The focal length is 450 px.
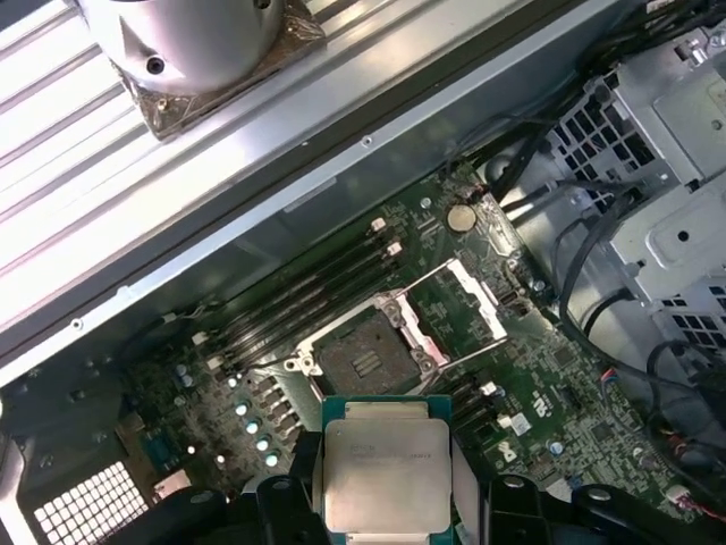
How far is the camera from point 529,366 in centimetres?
32.0

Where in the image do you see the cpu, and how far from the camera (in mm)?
(388,470), 152 mm

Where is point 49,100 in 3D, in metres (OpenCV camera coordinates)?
(-0.257, -0.146, 0.367)

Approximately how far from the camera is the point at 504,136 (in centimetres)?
34.7

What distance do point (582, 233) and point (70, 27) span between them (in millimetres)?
446

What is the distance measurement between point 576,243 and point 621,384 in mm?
108

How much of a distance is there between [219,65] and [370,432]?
0.977 feet

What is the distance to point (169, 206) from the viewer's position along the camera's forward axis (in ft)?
1.177

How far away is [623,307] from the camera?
33.4 centimetres

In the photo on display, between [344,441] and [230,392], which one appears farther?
[230,392]

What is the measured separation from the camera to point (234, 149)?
0.361 m

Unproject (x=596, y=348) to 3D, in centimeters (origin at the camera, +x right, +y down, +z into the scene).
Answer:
(16.4, 4.9, 31.2)

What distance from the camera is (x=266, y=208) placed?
0.181 m

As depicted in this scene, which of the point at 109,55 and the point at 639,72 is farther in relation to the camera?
the point at 109,55

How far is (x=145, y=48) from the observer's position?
31.9 centimetres

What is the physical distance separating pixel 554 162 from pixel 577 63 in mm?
80

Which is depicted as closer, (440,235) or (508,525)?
(508,525)

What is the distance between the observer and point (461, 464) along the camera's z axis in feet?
0.449
